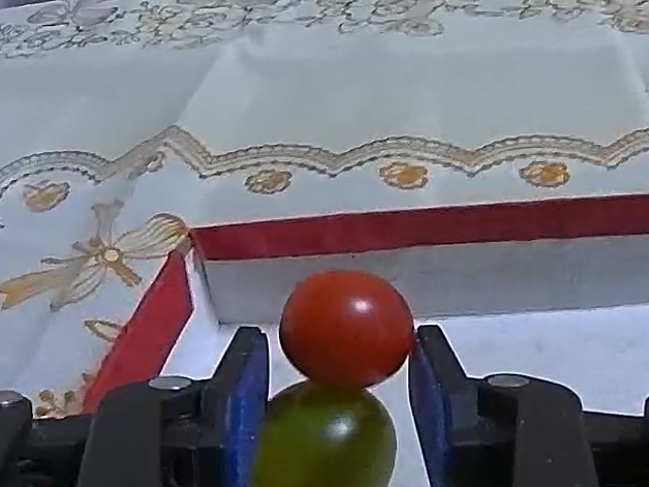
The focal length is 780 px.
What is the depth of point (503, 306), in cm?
21.6
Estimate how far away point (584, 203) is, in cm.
20.4
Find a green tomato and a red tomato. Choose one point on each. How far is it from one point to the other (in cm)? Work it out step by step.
Green tomato: at (325, 456), depth: about 13.9 cm
Red tomato: at (347, 325), depth: about 13.8 cm
Offset across the image: about 2.6 cm
Depth offset = 13.9 - 13.8 = 0.1 cm
Straight-line distance = sqrt(offset across the image^2 + depth offset^2) = sqrt(2.6^2 + 0.1^2) = 2.6 cm
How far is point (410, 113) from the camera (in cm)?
33.7
